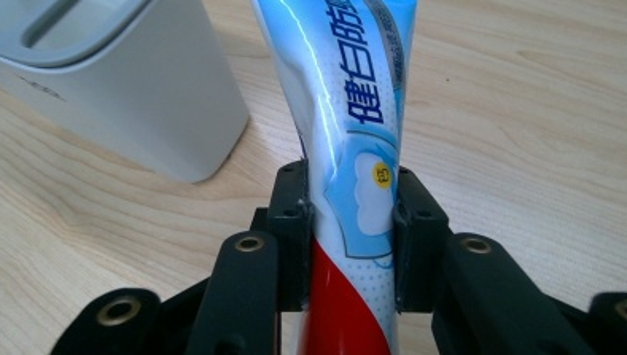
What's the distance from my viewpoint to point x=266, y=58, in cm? Its depth is about 25.4 centimetres.
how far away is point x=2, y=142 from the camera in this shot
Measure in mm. About 255 millimetres.
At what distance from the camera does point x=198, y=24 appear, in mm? Looks like 153 millimetres.
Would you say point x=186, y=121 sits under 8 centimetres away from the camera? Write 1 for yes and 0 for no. 0
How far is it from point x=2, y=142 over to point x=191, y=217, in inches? approx 6.7 inches
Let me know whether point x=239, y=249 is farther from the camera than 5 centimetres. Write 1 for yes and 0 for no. 1
